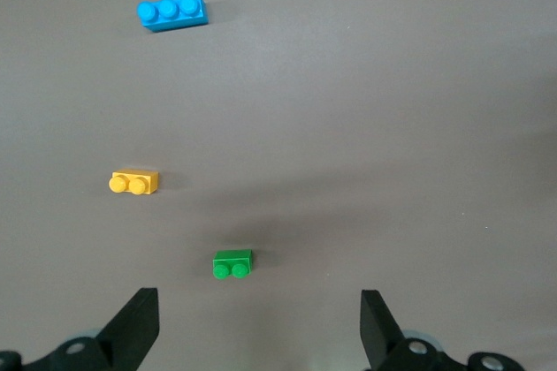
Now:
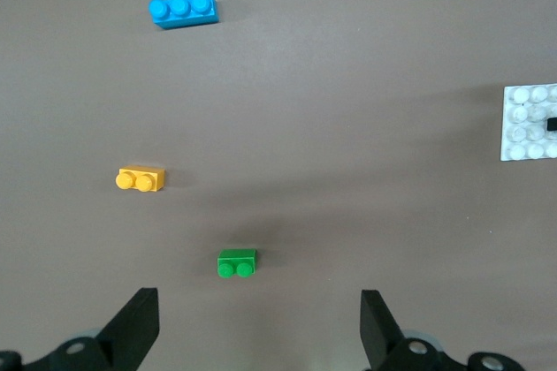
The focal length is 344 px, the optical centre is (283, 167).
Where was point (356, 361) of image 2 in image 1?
[356, 361]
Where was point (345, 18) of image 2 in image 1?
[334, 17]
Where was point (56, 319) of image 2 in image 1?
[53, 324]
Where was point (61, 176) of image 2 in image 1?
[55, 181]
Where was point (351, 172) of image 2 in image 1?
[344, 171]
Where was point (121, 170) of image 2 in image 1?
[114, 174]
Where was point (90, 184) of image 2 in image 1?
[84, 188]
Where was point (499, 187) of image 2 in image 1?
[494, 183]
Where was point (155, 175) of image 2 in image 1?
[148, 178]
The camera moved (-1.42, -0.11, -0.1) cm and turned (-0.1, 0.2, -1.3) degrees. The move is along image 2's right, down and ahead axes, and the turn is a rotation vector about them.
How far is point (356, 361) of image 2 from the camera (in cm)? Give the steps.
Match in image 1: (356, 361)
Lens distortion: small
With the camera's turn undone = (356, 361) rotated by (0.1, -0.2, 1.3) degrees = (350, 362)
Parallax in x = 350 - 356 = -6 px, too small to triangulate
Estimated depth ~ 66.5 cm
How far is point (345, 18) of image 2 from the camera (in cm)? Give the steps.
Match in image 1: (334, 17)
Lens distortion: small
With the camera's turn undone = (334, 17) rotated by (0.1, -0.2, 1.3) degrees = (336, 18)
Parallax in x = 336 - 345 = -9 px, too small to triangulate
Estimated depth ~ 55.1 cm
